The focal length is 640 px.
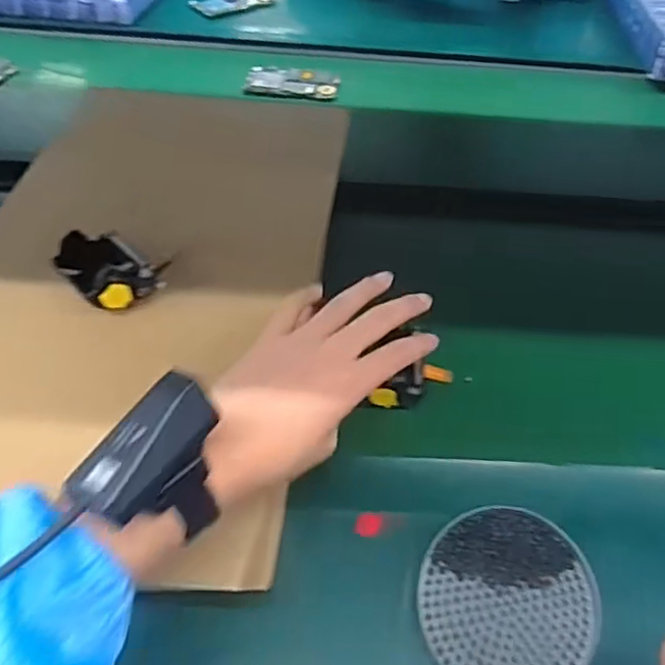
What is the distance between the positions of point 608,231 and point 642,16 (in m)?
0.433

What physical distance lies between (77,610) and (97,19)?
0.884 metres

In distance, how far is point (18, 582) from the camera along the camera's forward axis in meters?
0.299

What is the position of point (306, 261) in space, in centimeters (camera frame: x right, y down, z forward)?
(-2.2, -6.4, 56.9)

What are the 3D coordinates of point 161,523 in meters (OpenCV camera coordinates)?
(-0.081, 0.092, 0.341)

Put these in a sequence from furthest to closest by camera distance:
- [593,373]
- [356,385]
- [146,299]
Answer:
[593,373] > [146,299] > [356,385]

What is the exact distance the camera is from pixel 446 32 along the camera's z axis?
3.846 feet

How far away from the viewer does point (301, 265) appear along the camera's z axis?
566 millimetres

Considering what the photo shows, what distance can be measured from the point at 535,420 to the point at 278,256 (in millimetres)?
370

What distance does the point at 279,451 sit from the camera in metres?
0.386

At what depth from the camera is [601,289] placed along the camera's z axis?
2.248 ft

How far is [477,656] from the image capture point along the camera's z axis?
411mm

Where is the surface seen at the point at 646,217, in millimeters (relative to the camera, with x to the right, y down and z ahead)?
(357, -129, 674)

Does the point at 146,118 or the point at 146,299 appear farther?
the point at 146,118

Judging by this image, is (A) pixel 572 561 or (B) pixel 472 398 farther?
(B) pixel 472 398

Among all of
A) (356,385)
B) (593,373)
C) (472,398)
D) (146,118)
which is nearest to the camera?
(356,385)

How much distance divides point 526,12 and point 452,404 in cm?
81.8

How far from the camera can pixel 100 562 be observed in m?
0.324

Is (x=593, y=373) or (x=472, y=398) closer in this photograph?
(x=593, y=373)

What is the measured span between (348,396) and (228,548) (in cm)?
11.3

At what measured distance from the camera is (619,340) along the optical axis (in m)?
0.675

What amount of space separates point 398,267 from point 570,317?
8.71 inches

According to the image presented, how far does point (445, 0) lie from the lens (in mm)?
1143
